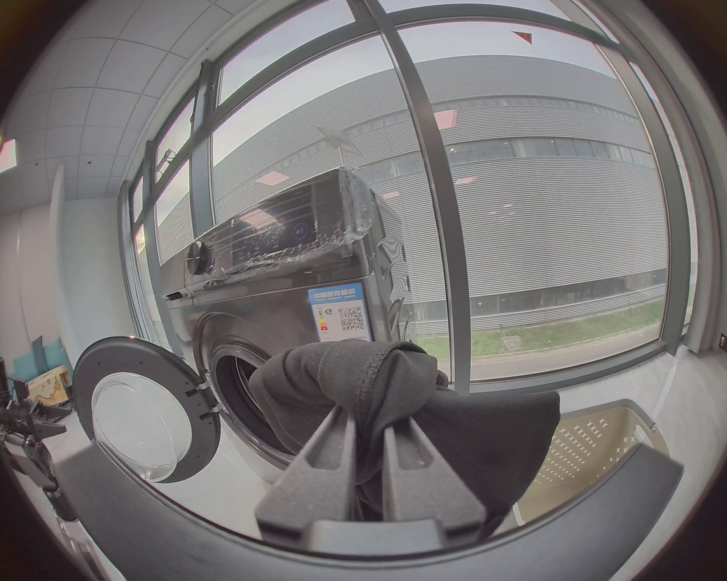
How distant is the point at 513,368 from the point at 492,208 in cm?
72.6

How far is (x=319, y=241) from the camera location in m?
0.197

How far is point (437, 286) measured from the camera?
2.540 feet

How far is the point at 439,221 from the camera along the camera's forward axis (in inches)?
26.15

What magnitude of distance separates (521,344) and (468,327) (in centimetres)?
34.4

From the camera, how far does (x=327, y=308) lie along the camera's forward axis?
22.3 cm

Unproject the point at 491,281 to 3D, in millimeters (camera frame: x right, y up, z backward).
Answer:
(512, 31, -707)

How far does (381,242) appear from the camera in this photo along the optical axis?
272 mm

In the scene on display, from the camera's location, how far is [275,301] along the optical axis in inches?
9.69

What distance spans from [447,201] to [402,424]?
2.328 feet

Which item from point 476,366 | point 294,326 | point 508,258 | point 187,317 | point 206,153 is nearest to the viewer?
point 294,326

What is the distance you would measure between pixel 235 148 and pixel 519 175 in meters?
1.651

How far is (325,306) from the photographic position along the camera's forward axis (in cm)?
22.3

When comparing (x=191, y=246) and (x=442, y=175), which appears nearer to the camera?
(x=191, y=246)

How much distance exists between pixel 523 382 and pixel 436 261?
735 millimetres

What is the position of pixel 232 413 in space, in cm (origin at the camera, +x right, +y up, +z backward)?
(-35.0, -33.1, -40.7)

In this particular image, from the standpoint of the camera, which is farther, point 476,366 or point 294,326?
point 476,366

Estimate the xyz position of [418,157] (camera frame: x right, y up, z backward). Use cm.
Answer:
(23.4, 57.4, -73.6)

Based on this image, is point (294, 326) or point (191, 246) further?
point (191, 246)

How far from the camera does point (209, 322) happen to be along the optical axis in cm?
33.1

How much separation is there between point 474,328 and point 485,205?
504 millimetres

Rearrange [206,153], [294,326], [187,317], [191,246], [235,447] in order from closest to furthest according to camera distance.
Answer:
[294,326] → [191,246] → [187,317] → [235,447] → [206,153]

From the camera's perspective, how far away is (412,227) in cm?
77.2
